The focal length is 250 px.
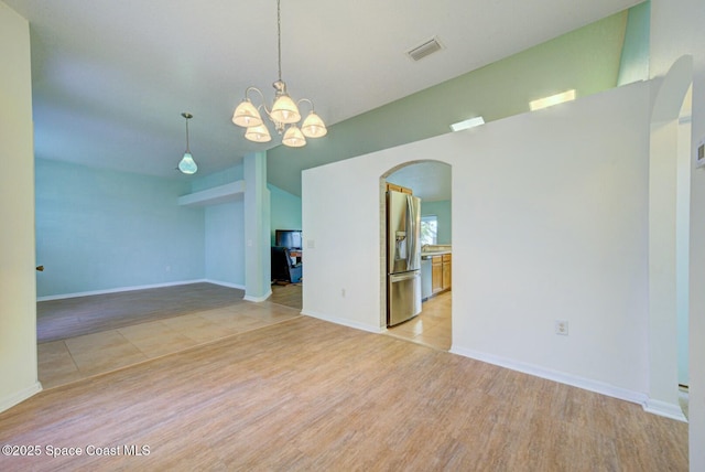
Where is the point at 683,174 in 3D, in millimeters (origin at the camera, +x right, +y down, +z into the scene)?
(2670, -493, 2049)

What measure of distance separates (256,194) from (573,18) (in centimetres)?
495

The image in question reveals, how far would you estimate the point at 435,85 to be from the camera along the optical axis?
3080mm

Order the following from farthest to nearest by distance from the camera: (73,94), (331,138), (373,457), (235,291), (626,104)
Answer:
(235,291)
(331,138)
(73,94)
(626,104)
(373,457)

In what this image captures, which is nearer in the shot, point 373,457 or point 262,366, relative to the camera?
point 373,457

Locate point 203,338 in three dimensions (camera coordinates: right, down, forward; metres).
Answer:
(-1.90, 1.30, 3.23)

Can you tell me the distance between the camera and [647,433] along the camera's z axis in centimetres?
158

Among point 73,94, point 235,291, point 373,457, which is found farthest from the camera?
point 235,291

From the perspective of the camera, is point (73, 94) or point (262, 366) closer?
point (262, 366)

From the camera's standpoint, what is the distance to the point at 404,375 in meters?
2.30

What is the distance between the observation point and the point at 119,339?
320cm

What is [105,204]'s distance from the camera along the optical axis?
611cm

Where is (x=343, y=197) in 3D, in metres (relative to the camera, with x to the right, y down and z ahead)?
(-0.14, -0.55, 3.70)

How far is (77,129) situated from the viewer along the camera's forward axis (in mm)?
3994

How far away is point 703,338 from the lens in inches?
42.7

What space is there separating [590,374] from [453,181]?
2.03 meters

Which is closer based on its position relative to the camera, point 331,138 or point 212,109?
point 212,109

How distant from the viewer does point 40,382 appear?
216 cm

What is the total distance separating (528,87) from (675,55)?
67.2 inches

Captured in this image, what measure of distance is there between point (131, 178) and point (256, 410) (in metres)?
7.29

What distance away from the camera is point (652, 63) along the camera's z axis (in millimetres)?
1815

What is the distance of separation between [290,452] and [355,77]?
3299mm

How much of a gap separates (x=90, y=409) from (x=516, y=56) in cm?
483
